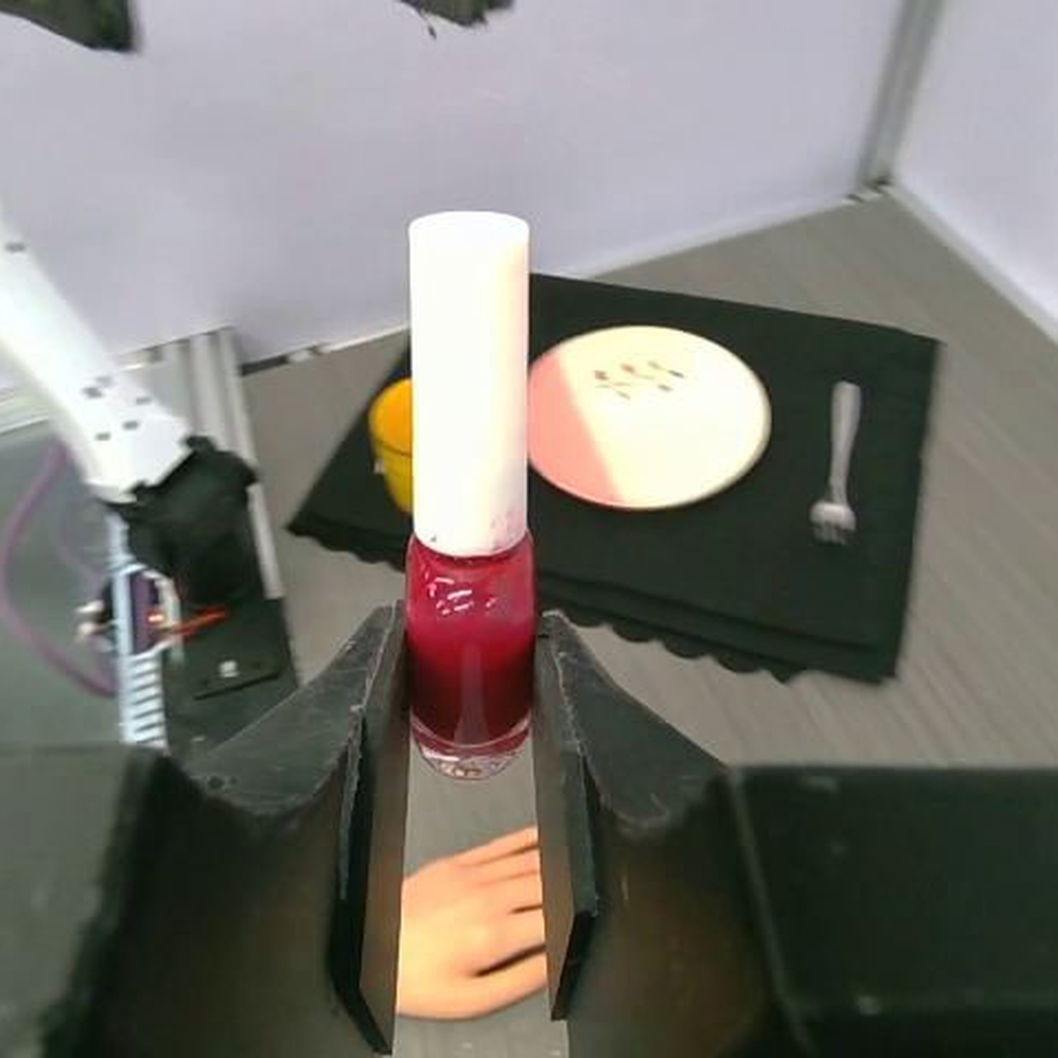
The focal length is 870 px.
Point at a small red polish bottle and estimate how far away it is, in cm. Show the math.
Location: (472, 574)
Opposite edges: (471, 212), (471, 776)
Apparent size = 776 - 212 = 564 px
True size ≈ 8.3 cm
Distance from the camera = focal length × true size / apparent size = 870 × 8.3 / 564 = 12.8 cm
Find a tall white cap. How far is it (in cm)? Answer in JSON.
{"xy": [468, 254], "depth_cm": 10.2}
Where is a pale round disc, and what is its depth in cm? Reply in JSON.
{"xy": [649, 417], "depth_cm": 72.8}
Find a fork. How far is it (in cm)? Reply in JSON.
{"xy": [834, 519], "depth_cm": 64.6}
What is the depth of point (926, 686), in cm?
57.4
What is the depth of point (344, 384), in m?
0.807
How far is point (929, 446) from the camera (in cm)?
69.7
